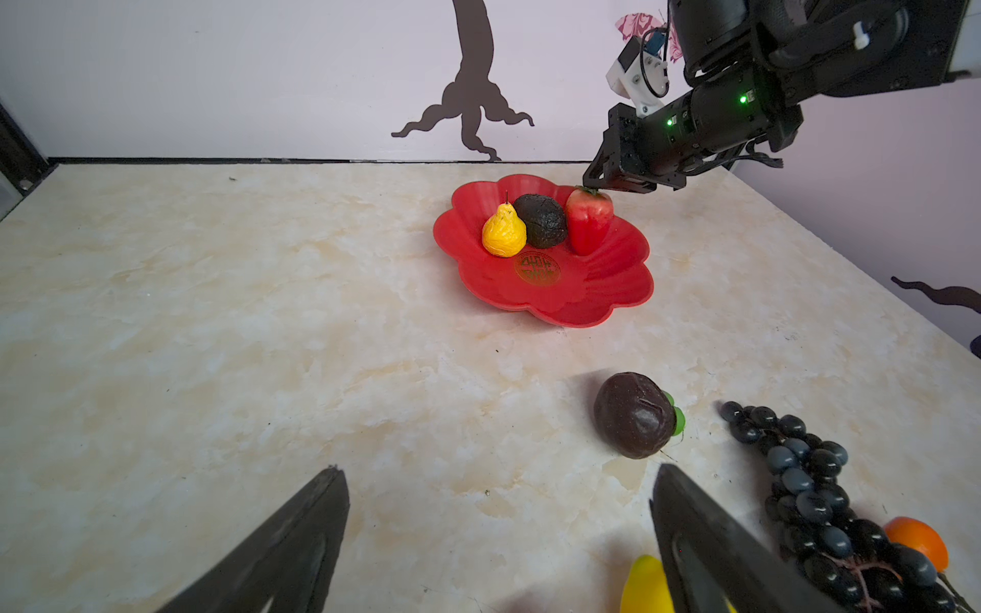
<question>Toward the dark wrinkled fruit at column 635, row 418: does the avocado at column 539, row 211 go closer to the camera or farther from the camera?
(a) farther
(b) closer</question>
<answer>(b)</answer>
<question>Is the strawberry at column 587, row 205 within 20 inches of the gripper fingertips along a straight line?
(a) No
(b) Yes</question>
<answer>(b)</answer>
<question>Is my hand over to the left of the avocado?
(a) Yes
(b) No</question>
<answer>(a)</answer>
